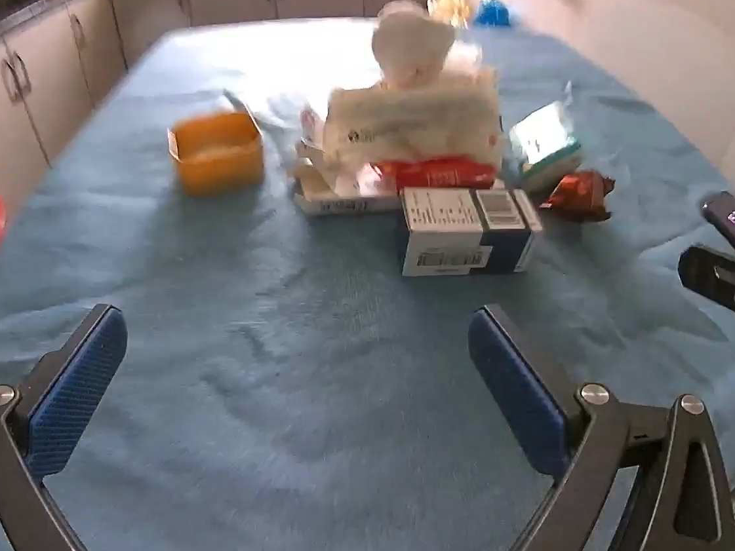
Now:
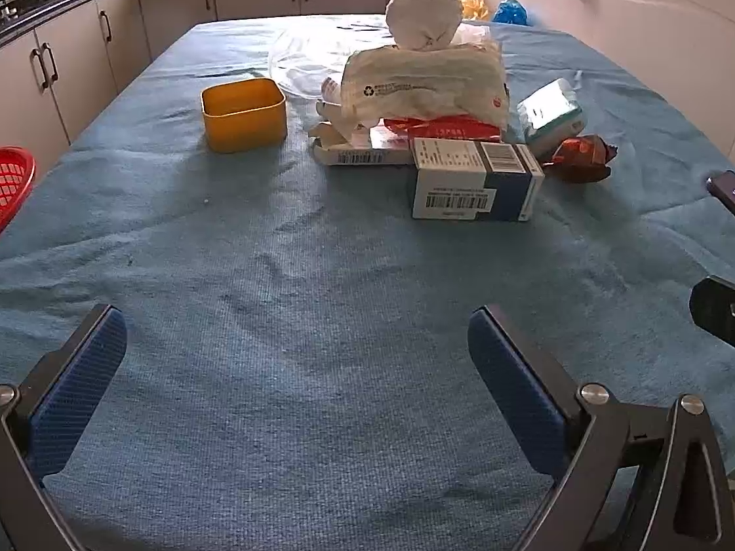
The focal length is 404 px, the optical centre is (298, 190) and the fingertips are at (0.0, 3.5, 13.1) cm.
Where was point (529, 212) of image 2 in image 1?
[525, 263]
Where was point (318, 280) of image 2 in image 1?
[304, 356]
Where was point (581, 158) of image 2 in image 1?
[579, 200]
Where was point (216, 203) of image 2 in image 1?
[191, 262]
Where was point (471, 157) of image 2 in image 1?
[466, 212]
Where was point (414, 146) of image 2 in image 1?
[404, 197]
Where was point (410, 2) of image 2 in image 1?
[397, 30]
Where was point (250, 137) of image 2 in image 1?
[225, 181]
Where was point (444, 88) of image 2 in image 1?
[435, 126]
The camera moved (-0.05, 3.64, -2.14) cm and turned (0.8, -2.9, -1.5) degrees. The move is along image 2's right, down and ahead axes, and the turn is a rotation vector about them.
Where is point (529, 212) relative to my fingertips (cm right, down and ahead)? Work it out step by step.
In image 1: (525, 263)
Lens distortion: too large to triangulate
Estimated depth ≈ 21.5 cm
Right of the camera ≈ 14.0 cm
Down from the camera ≈ 1.3 cm
From the fingertips = (right, down, depth) - fingertips = (14.0, 1.3, 21.5) - (0.0, 3.5, 13.1) = (14.0, -2.2, 8.4) cm
Between the fingers? no
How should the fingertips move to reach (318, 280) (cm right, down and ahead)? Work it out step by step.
In image 1: (304, 356)
Lens distortion: too large to triangulate
Estimated depth ≈ 19.5 cm
Right of the camera = (x - centre x) · depth / focal length = (318 - 298) · 19.5 / 404 = 1.0 cm
Down from the camera = (y - centre y) · depth / focal length = (280 - 190) · 19.5 / 404 = 4.3 cm
From the fingertips = (right, down, depth) - fingertips = (1.0, 4.3, 19.5) - (0.0, 3.5, 13.1) = (1.0, 0.8, 6.4) cm
Between the fingers? no
